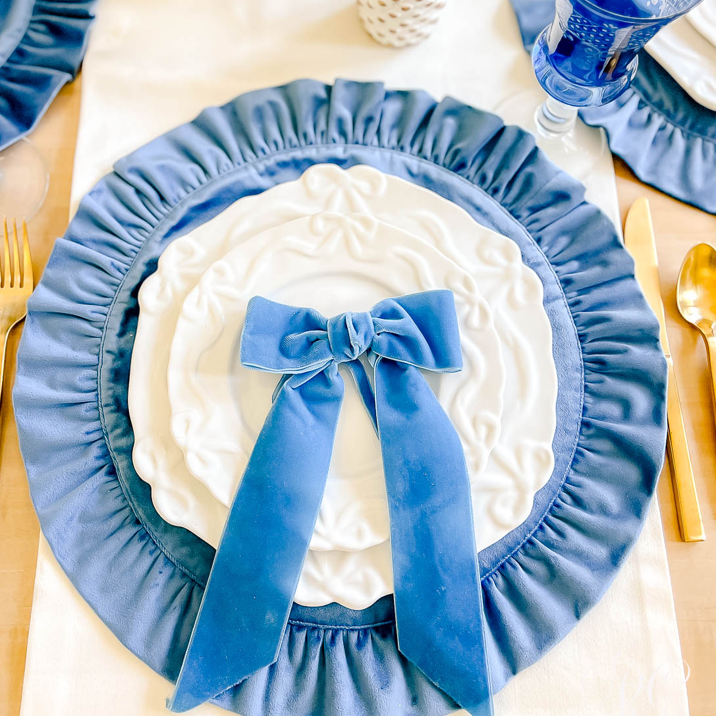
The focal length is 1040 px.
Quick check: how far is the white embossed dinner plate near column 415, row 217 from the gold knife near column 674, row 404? roughly 21.1 cm
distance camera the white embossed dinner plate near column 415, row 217 roughly 69.8 cm
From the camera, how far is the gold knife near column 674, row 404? roughly 69.3 cm
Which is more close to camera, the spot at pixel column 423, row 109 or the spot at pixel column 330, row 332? the spot at pixel column 330, row 332
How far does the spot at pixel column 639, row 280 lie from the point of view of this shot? roughly 72.6 cm
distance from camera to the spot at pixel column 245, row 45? roughly 79.9 cm
